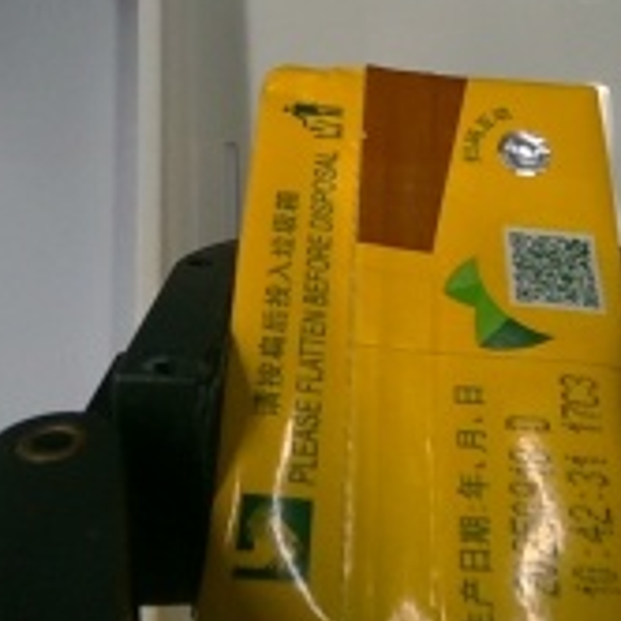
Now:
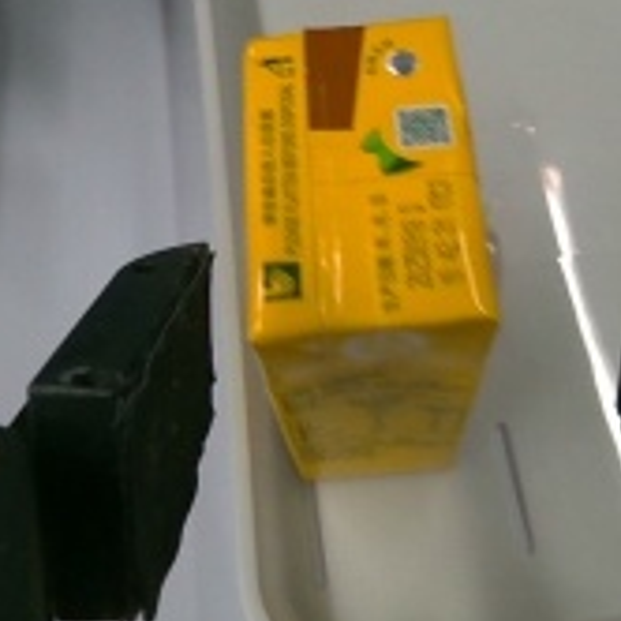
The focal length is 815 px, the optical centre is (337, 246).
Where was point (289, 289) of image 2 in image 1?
moved
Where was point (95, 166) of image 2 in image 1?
[11, 182]
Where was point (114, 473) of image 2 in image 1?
on the gripper
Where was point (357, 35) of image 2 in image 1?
moved
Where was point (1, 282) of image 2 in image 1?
out of view
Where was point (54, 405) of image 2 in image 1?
on the gripper
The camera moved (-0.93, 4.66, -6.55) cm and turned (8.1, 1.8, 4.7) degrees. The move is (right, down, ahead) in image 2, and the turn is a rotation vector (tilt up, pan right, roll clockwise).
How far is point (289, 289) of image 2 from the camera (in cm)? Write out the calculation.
Same point in image 1: it moved, so can't triangulate
Depth by eye ~ 13.1 cm
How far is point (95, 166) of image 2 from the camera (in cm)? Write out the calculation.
Same point in image 1: (11, 182)
Lens distortion: small
Corrected for the turn = (11, 182) rotated by (-8.1, -1.8, -4.7) degrees = (-19, 326)
Disparity in y = 326 - 166 = 160 px
Pixels from centre = 326 - 246 = 80 px
Depth = (focal length * move down - pixels from centre * move ahead) / disparity = (815 * 4.66 - 80 * (-6.55)) / 160 = (3797.9 - (-524)) / 160 = 4321.9 / 160 = 27.0 cm
